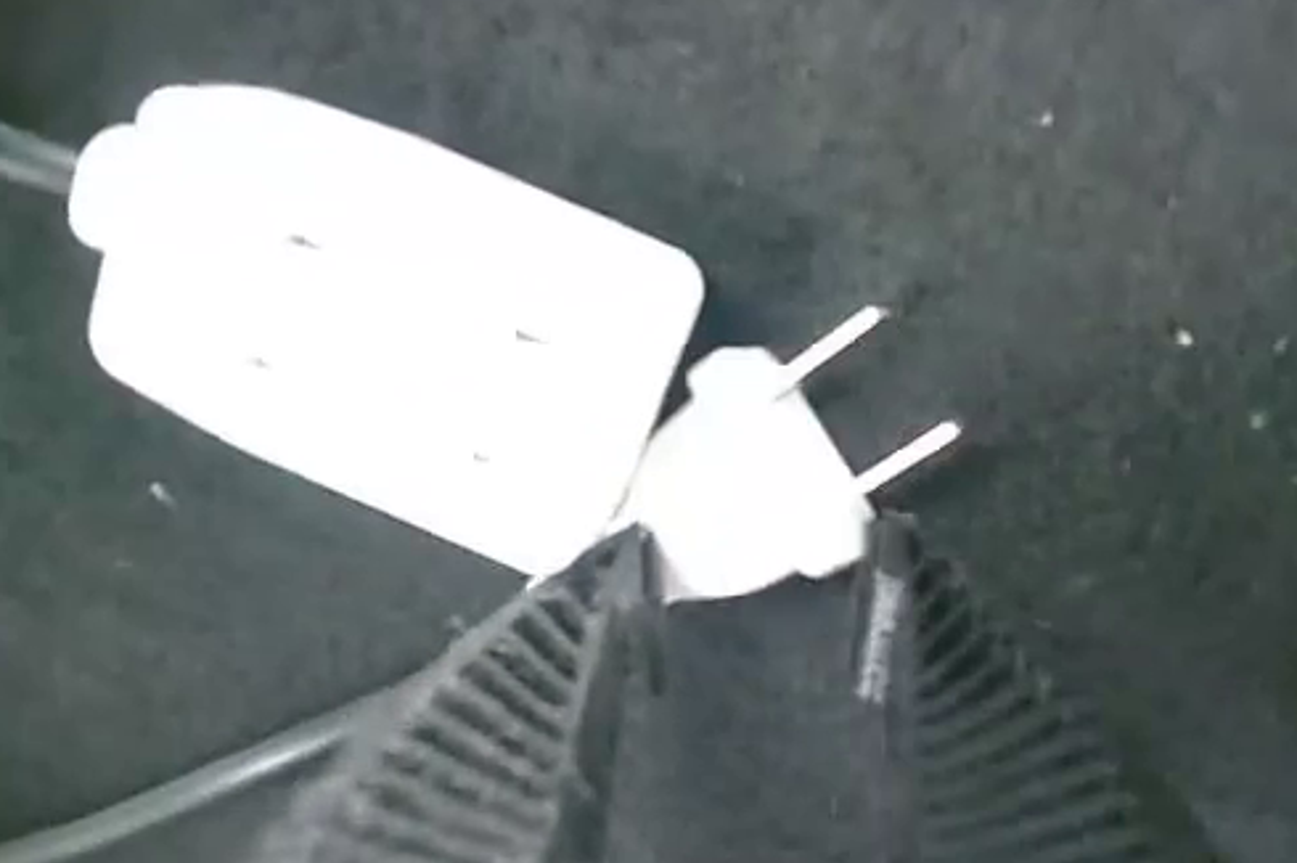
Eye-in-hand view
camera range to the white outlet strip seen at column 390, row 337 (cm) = 11
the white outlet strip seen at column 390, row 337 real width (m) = 0.03
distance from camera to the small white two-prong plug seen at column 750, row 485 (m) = 0.12
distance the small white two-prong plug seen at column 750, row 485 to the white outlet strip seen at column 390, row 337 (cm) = 4
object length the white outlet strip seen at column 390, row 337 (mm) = 57
